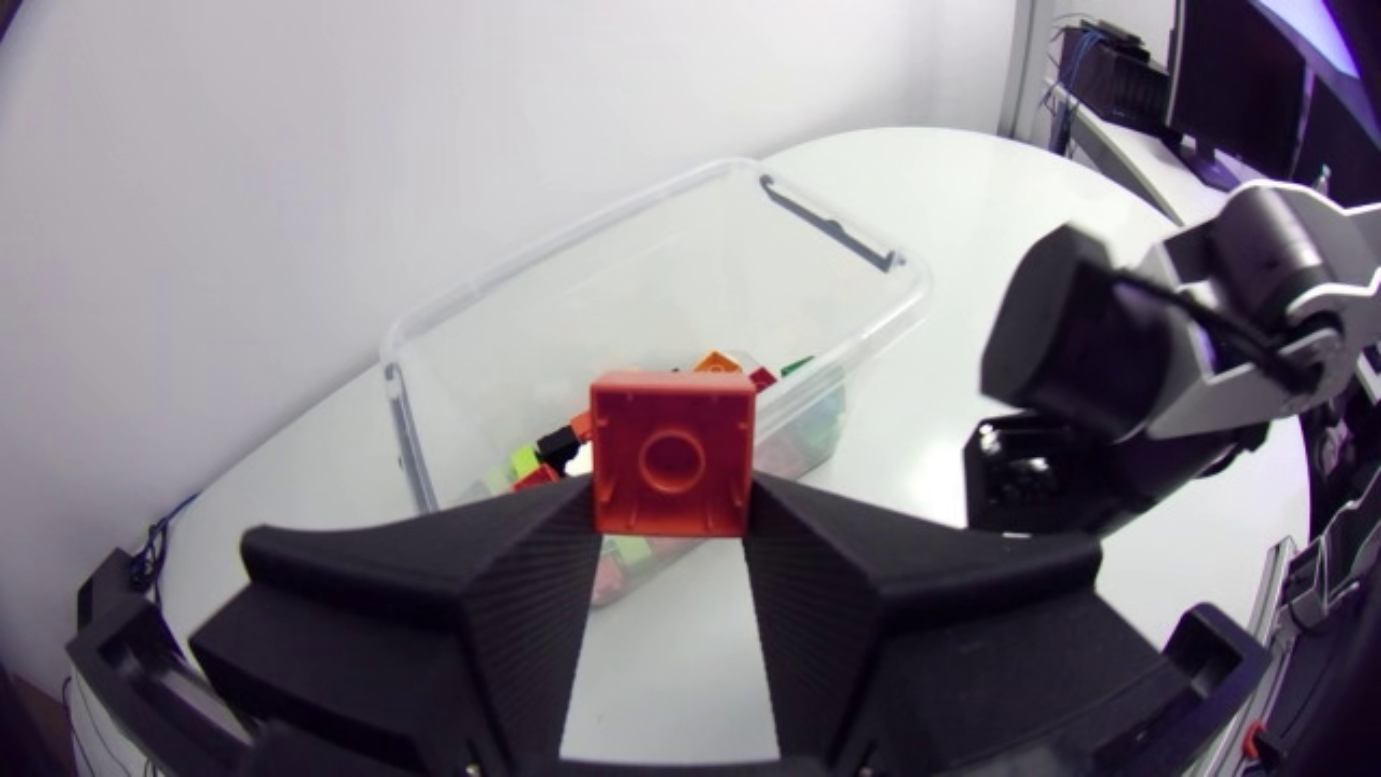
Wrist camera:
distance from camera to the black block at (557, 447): 36.4 centimeters
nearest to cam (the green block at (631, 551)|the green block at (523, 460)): the green block at (631, 551)
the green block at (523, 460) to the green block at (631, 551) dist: 13.4 centimeters
